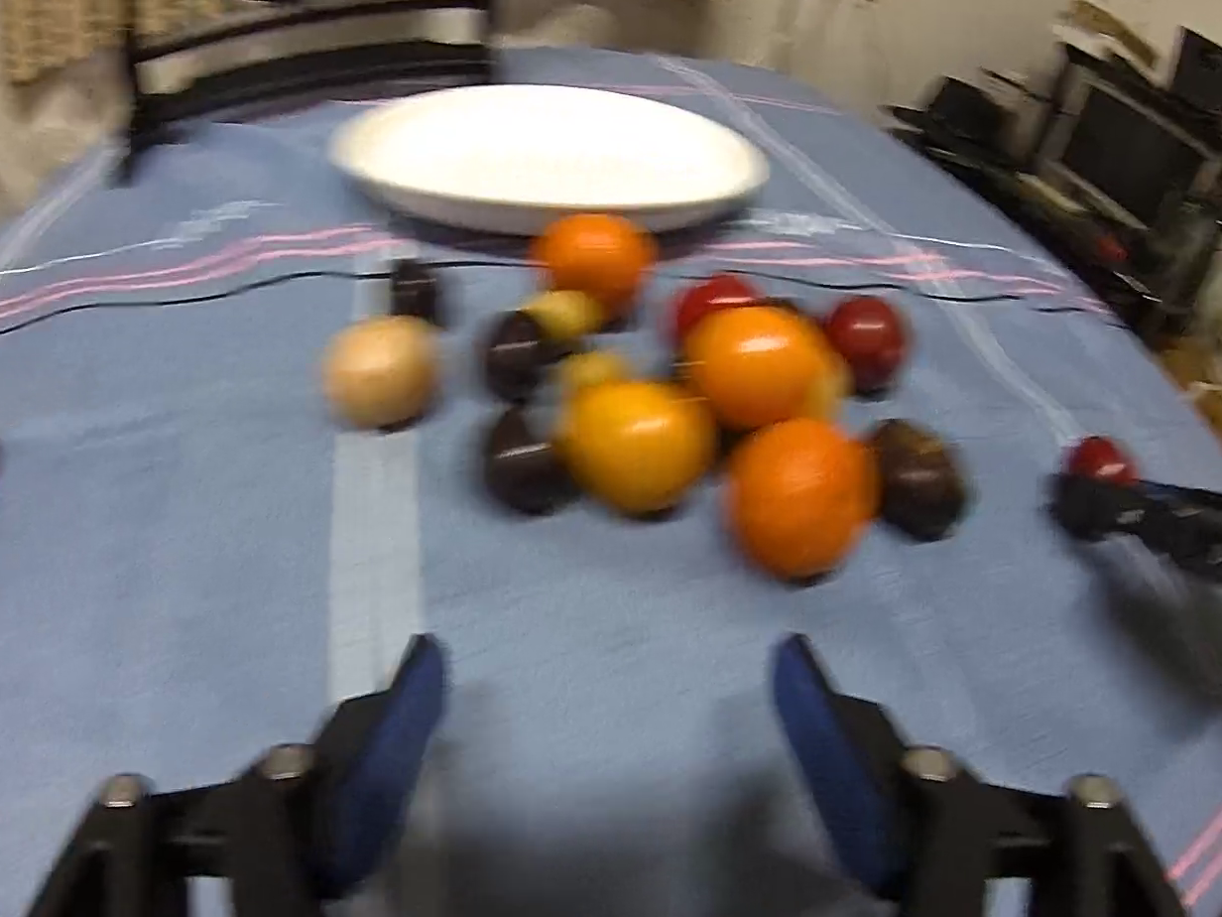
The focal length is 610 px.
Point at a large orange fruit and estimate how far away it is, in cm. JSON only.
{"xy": [802, 502], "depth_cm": 15.6}
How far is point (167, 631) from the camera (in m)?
0.135
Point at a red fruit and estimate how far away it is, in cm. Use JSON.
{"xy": [863, 331], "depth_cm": 22.3}
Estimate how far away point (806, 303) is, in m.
0.279
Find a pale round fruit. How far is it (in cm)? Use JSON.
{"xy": [378, 372], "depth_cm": 18.5}
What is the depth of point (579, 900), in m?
0.109
